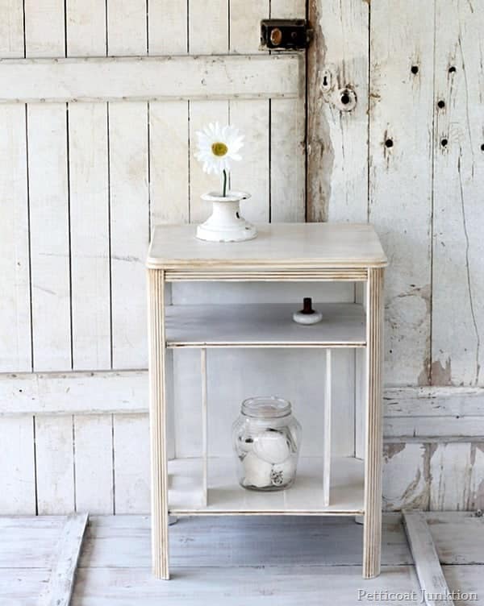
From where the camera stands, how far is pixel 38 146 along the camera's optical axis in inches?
113

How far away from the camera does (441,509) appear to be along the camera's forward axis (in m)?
3.05

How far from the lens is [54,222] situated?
290 cm

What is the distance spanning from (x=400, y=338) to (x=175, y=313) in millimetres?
625

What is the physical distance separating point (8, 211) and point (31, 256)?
13 centimetres

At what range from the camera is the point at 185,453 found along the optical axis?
3.00 m

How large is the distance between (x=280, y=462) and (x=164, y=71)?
1.04m

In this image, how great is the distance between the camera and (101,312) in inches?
116

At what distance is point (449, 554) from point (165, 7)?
5.16 ft

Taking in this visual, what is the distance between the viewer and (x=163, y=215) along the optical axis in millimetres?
2912

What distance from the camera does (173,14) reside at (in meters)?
2.81

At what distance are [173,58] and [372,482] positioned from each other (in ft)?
3.86

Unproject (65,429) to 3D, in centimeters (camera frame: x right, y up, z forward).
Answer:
(-48, -35, 300)

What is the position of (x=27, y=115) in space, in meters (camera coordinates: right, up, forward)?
(-0.56, 0.49, 2.85)

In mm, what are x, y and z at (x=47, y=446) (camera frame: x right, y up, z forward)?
(-532, -395, 3008)

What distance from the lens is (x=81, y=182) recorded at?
9.48ft

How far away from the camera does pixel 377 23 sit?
281cm

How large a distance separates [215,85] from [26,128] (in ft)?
1.66
